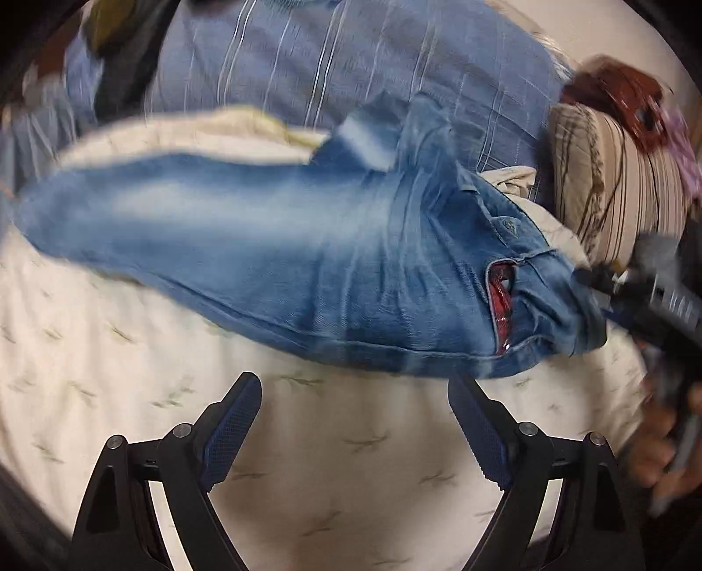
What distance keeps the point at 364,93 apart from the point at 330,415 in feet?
1.36

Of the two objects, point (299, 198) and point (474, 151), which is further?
point (474, 151)

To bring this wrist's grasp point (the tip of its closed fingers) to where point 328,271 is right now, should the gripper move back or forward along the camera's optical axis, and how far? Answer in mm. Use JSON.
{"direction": "forward", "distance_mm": 34}

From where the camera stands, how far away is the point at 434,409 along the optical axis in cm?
15.0

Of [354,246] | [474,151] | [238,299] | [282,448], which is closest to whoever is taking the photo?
[282,448]

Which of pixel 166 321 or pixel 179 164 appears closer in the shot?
pixel 166 321

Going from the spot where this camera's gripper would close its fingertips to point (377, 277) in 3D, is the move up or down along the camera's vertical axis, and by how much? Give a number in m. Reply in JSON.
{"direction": "up", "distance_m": 0.048}

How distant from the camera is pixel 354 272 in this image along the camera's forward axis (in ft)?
0.55

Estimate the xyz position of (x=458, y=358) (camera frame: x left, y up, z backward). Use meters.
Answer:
(-0.064, -0.036, -0.157)

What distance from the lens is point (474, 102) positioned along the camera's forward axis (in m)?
0.34

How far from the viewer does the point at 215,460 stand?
66 mm

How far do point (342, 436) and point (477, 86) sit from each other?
1.699 feet

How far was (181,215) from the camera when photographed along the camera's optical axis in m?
0.16

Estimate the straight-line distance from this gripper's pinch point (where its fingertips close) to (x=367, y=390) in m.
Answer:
0.02

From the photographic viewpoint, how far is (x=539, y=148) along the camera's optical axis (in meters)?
0.39

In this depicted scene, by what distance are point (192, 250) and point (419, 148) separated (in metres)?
0.24

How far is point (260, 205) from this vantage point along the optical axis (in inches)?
7.28

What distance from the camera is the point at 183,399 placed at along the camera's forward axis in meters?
0.12

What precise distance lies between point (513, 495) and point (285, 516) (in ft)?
0.35

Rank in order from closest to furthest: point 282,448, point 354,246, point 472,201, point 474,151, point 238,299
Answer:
point 282,448, point 238,299, point 354,246, point 472,201, point 474,151

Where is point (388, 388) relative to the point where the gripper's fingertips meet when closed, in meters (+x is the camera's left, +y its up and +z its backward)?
(-0.020, -0.016, -0.019)

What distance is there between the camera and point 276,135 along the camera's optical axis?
11.96 inches

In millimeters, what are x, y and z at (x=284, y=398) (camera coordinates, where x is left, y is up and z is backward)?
(36, -52, -134)

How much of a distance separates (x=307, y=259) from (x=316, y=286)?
2.0 cm

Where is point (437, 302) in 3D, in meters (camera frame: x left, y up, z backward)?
(-0.051, -0.002, -0.162)

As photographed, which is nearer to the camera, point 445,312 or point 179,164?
point 445,312

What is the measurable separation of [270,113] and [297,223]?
0.28 meters
